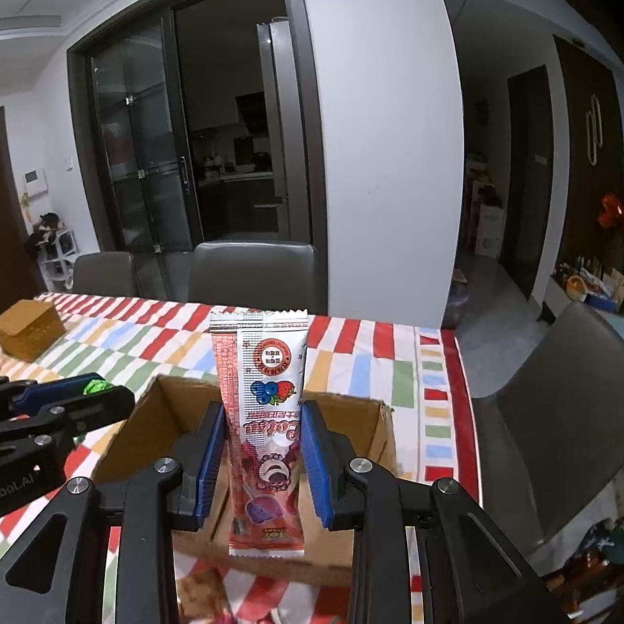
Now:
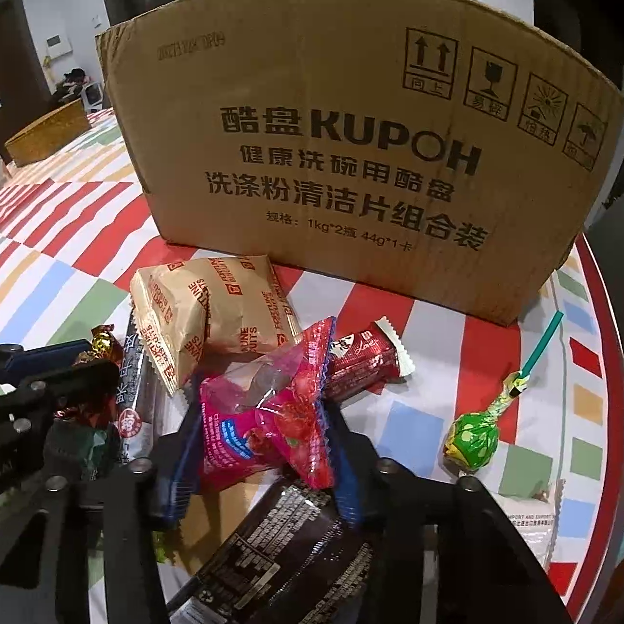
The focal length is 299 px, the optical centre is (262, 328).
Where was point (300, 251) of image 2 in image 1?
[225, 566]
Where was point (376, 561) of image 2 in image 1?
on the gripper
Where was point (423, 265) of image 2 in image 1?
[286, 579]
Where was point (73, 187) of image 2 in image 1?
hidden
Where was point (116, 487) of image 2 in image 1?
on the gripper
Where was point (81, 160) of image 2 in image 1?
hidden
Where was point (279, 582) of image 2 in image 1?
out of view
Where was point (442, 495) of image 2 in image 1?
on the gripper
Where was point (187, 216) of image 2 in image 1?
hidden
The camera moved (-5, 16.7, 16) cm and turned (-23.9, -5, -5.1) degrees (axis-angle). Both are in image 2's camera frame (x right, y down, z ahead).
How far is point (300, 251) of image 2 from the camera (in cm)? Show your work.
Same point in image 1: (225, 566)
Lens distortion: too large to triangulate
Depth ≈ 15.6 cm
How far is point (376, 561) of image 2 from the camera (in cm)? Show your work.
Same point in image 1: it moves with the camera, so can't triangulate
Depth ≈ 4.5 cm
